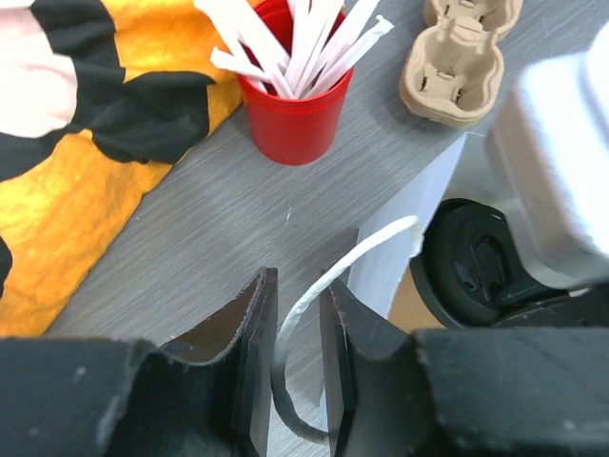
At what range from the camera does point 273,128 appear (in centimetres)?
36.5

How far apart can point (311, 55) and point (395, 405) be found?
0.35 m

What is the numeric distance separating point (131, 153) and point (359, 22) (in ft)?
0.78

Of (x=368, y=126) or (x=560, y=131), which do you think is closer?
(x=560, y=131)

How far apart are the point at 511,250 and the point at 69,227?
1.202ft

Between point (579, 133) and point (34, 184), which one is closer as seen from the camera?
point (579, 133)

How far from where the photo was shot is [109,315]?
0.42 m

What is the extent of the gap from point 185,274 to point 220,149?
15.5 cm

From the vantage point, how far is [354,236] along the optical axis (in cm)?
44.2

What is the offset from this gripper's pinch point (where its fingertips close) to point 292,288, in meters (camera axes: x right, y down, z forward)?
(-0.011, 0.049, 0.280)

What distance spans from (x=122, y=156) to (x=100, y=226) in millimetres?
79

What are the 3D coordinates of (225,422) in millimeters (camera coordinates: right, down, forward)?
(-13, 31, 61)

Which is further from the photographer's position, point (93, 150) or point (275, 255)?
point (275, 255)

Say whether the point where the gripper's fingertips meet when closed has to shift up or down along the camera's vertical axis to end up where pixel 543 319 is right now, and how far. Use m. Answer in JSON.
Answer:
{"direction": "down", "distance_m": 0.021}

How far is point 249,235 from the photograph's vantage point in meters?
0.44

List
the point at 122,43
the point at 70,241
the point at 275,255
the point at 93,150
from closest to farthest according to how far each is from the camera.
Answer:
the point at 122,43 < the point at 93,150 < the point at 70,241 < the point at 275,255

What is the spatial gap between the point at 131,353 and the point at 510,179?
78 mm

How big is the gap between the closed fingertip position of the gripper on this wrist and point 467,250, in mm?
118

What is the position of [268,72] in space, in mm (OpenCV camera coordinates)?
(-33, -144, 340)

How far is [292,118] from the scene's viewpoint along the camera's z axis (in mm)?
336

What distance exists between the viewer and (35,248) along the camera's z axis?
13.05 inches

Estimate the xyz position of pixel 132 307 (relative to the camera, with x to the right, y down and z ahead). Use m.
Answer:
(-0.195, 0.086, 0.419)

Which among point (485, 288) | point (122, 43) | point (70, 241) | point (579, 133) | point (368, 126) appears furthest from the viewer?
point (368, 126)

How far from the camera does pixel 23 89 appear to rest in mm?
276

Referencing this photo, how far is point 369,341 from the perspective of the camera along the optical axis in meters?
0.08

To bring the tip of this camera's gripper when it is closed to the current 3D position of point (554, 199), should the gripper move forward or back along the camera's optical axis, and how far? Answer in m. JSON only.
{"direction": "back", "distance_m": 0.085}

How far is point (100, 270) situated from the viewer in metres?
0.42
